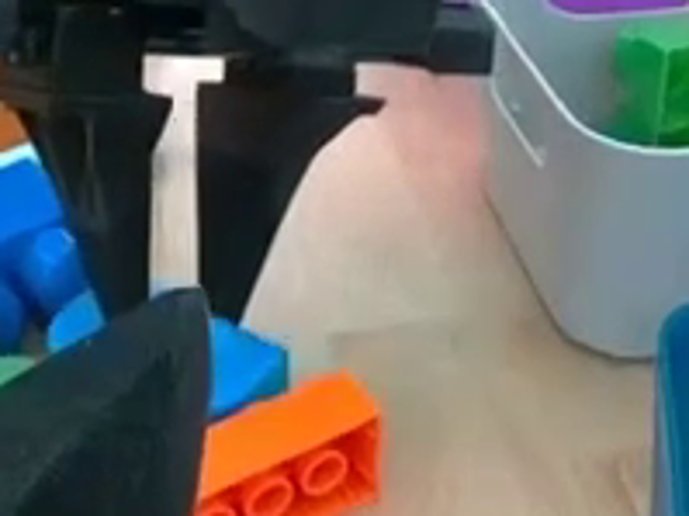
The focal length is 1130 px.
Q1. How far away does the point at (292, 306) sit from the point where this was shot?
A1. 37.0 cm

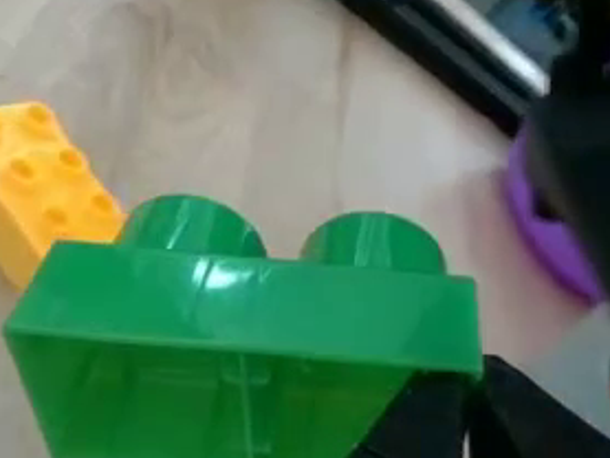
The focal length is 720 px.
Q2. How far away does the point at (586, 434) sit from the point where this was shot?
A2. 7.2 cm

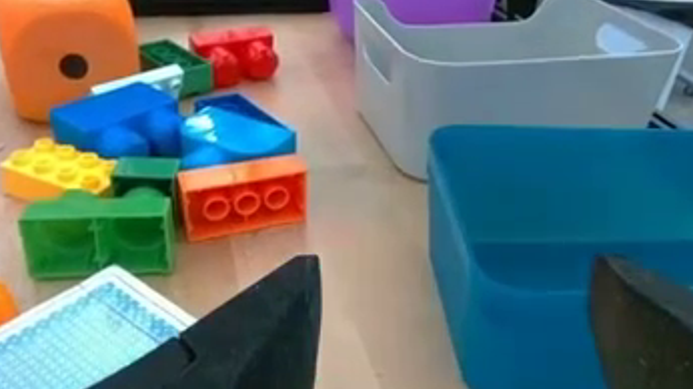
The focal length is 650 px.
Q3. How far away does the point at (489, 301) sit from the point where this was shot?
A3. 22.2 cm

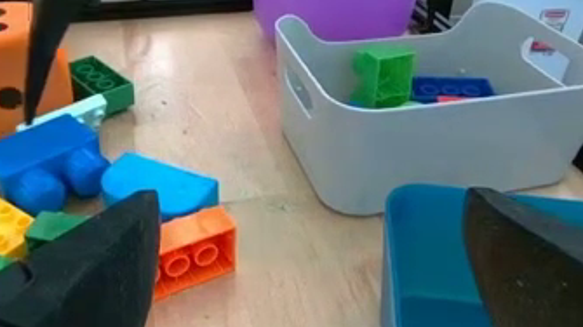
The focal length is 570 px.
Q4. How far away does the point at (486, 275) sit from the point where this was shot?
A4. 10.0 cm

